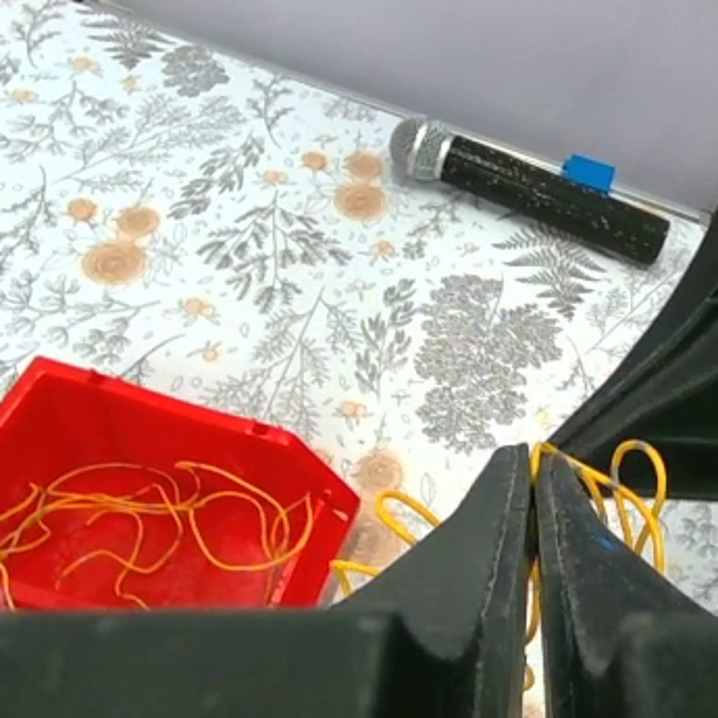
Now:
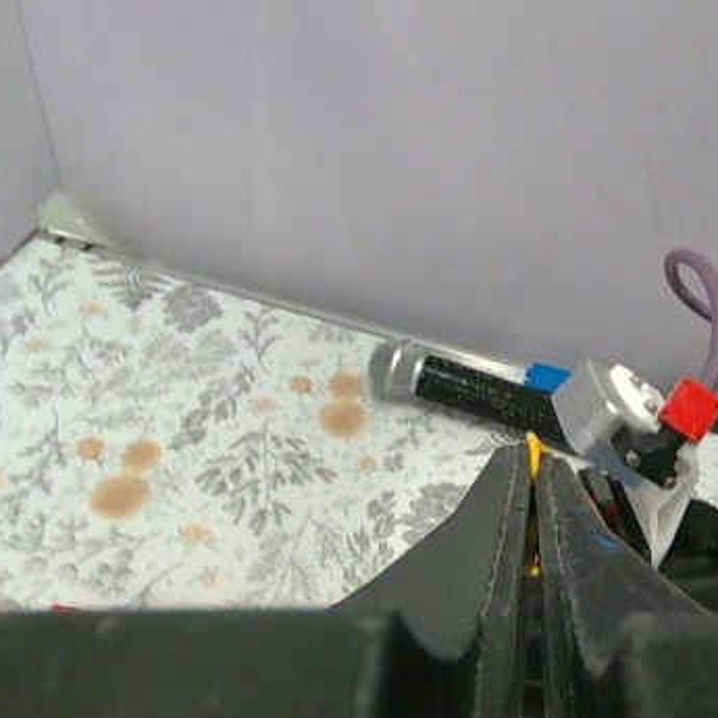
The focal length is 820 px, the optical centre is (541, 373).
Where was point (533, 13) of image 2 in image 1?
out of view
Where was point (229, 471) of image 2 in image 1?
[235, 245]
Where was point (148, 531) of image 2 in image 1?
[145, 300]
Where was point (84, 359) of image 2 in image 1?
[74, 115]
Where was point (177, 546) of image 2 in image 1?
[177, 317]
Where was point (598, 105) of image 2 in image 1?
out of view
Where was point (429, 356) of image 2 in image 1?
[458, 137]
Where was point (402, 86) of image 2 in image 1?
out of view
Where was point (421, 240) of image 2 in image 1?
[454, 5]
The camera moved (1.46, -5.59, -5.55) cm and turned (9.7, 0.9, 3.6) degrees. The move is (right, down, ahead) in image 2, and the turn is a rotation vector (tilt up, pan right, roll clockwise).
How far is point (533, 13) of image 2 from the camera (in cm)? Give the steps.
In image 1: out of view, so can't triangulate
Depth ≈ 60.7 cm
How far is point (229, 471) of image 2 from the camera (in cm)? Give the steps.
In image 1: (235, 245)
Lens distortion: small
With the camera's turn undone = (235, 245) rotated by (-9.7, -0.9, -3.6) degrees = (220, 404)
Disparity in y = 404 - 471 = -67 px
Pixels from centre = 404 - 373 = 31 px
Depth = (focal length · move down - pixels from centre · move ahead) / disparity = (820 · (-5.59) - 31 · (-5.55)) / (-67) = (-4583.8 - (-172.05)) / (-67) = -4411.75 / (-67) = 65.8 cm
